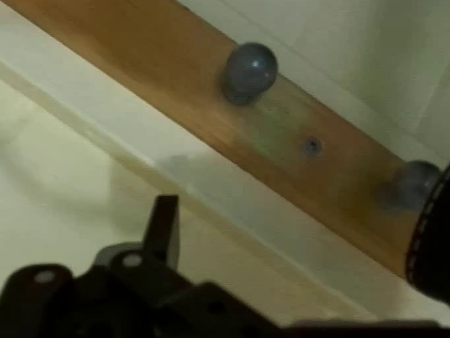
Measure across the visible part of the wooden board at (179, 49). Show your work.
Real size ≈ 4.4 cm
Endpoints: (144, 99), (201, 18)
Size in the image = √((201 − 144)² + (99 − 18)²) = 99 px
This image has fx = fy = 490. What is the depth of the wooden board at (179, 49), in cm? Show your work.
Distance from the camera = focal length × real size / size in the image = 490 × 4.4 / 99 = 21.8 cm
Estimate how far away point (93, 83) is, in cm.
20.8
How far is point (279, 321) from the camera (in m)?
0.220
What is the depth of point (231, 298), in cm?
9.5
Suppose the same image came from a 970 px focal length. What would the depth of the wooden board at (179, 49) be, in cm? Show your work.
Distance from the camera = focal length × real size / size in the image = 970 × 4.4 / 99 = 43.1 cm
